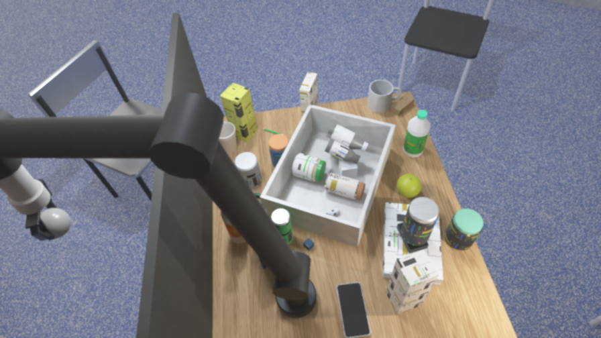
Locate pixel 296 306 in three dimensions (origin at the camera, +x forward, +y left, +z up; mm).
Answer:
(1054, 11, -361)

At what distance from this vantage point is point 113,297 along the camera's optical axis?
81.33 inches

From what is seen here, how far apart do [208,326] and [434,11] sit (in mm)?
2405

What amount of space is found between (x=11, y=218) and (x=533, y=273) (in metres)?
2.933

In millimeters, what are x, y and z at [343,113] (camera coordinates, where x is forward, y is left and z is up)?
(1342, -145, 186)

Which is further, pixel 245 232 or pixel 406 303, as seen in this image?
pixel 406 303

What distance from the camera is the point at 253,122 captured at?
4.690 feet

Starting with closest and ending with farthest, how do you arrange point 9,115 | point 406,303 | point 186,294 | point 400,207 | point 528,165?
point 9,115 → point 186,294 → point 406,303 → point 400,207 → point 528,165

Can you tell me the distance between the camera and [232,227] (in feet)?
3.695

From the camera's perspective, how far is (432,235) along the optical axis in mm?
1153

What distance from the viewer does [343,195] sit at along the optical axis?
4.122 feet

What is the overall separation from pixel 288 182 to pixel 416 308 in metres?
0.548

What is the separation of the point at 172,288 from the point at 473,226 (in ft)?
2.556

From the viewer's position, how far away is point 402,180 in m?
1.236

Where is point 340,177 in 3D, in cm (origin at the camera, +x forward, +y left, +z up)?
(125.8, -12.5, -2.6)

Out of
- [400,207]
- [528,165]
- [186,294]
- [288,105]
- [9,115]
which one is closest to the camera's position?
[9,115]

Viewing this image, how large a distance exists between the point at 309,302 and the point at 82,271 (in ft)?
5.387

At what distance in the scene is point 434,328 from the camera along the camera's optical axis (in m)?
1.034

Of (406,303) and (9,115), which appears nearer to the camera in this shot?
(9,115)

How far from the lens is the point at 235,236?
3.847 feet

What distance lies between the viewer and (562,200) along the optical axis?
2250 millimetres

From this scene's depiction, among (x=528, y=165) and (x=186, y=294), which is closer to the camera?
(x=186, y=294)

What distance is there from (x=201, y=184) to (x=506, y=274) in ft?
6.249
